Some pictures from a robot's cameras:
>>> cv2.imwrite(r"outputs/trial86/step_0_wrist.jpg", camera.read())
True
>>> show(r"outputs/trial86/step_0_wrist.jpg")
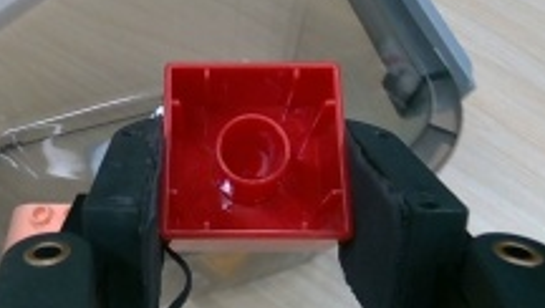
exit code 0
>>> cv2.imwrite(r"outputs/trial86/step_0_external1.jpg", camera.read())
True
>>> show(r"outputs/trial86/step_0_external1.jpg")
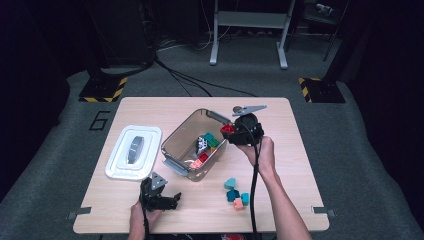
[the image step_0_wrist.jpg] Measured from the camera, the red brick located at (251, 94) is 10.7 centimetres away.
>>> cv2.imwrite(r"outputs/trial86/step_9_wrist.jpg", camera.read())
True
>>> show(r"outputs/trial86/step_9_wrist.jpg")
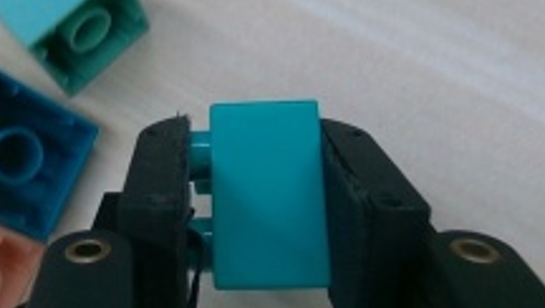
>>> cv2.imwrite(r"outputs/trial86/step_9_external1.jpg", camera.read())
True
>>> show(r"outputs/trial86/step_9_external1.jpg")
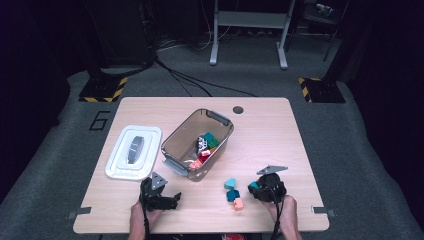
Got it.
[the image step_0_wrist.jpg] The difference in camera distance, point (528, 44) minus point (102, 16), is 8.8 centimetres.
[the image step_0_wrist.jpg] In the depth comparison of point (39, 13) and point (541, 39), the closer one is point (39, 13).
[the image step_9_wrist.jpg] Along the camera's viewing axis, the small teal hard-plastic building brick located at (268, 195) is 9.2 centimetres out.
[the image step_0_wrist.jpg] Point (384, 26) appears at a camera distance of 21.4 centimetres.
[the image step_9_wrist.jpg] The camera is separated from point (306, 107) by 9.8 centimetres.
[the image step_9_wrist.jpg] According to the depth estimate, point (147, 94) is 15.1 centimetres from the camera.
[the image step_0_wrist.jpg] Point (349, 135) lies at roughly 9.8 centimetres from the camera.
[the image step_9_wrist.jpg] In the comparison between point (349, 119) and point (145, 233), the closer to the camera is point (145, 233).
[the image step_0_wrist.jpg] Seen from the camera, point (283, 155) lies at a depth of 9.6 centimetres.
